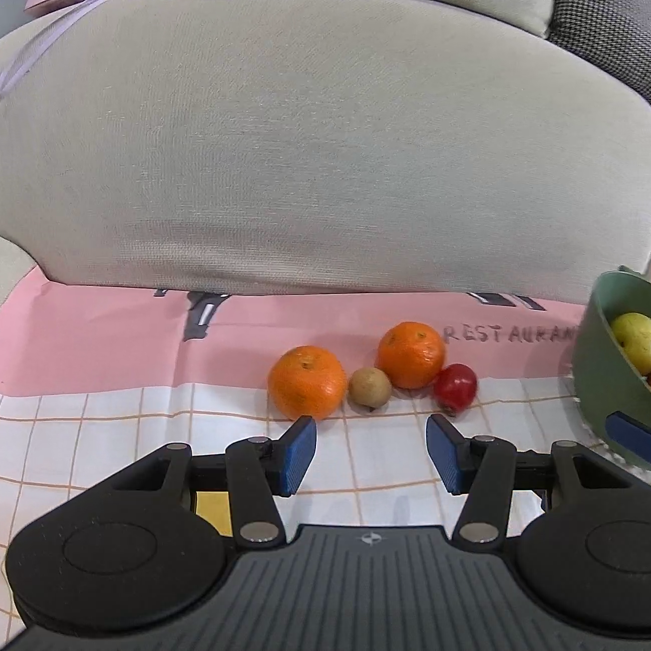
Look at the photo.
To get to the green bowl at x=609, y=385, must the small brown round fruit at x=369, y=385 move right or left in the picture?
Right.

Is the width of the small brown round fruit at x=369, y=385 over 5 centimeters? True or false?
False.

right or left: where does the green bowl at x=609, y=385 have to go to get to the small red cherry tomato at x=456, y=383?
Left.

